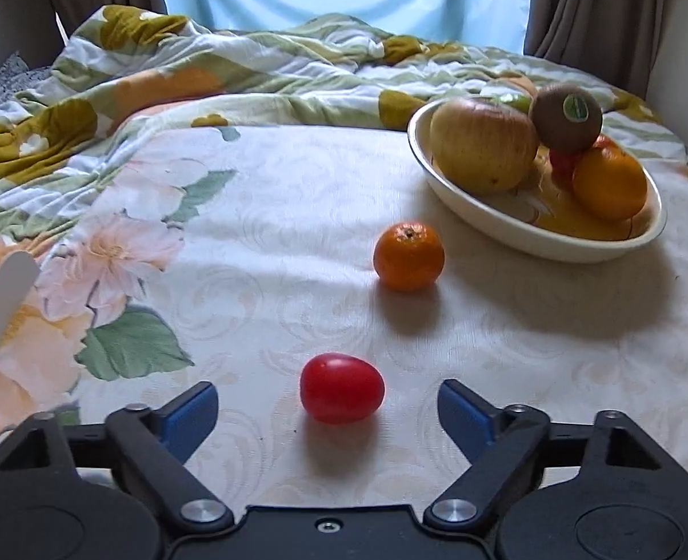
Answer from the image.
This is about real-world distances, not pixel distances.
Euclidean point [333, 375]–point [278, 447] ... 39 millimetres
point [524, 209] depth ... 265 millimetres
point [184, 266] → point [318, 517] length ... 201 millimetres
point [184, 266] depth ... 235 millimetres
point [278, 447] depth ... 165 millimetres
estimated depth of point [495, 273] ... 232 millimetres
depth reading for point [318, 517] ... 60 millimetres
